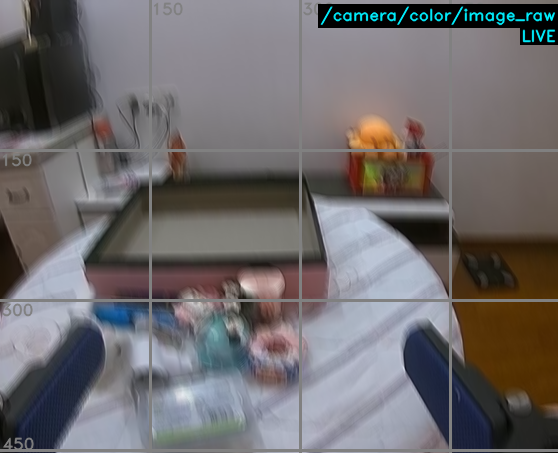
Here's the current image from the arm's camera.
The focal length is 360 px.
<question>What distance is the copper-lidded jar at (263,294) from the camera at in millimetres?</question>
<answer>344</answer>
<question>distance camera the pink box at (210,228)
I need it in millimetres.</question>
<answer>540</answer>
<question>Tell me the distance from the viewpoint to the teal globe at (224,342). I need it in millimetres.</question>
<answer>323</answer>
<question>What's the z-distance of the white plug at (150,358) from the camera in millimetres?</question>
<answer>269</answer>
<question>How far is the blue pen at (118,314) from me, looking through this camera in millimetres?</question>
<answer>356</answer>
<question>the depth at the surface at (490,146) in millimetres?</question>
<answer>1493</answer>
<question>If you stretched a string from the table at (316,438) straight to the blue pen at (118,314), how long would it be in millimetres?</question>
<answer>243</answer>
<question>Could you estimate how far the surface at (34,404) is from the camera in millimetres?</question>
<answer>61</answer>
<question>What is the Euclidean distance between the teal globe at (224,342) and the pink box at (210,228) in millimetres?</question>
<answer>247</answer>
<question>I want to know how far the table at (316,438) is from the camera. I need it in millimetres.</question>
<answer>249</answer>
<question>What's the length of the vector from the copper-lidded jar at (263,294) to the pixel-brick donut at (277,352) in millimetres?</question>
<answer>59</answer>
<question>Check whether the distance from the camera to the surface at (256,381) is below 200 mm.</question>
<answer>No.</answer>
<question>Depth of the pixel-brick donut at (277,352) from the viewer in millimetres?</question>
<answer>314</answer>
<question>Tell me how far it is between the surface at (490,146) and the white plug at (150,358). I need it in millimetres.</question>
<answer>1739</answer>
